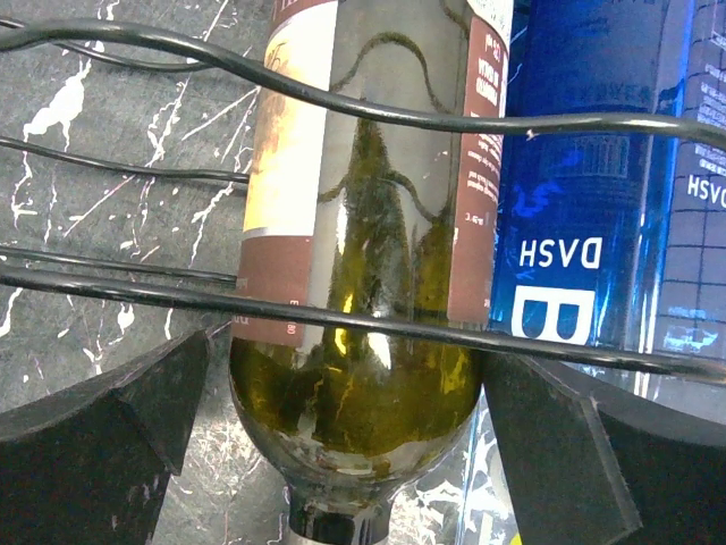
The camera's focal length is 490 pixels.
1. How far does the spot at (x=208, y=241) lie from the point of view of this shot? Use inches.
7.6 inches.
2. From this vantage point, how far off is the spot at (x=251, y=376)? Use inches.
4.8 inches.
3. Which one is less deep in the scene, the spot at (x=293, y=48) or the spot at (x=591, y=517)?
The spot at (x=591, y=517).
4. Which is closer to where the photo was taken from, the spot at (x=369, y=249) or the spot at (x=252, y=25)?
The spot at (x=369, y=249).
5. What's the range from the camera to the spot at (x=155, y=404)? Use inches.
4.3 inches.
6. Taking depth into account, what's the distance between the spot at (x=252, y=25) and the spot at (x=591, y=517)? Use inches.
7.8 inches.
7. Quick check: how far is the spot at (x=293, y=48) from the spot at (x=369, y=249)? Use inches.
2.2 inches.
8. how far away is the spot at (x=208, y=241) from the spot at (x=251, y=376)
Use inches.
3.4 inches.
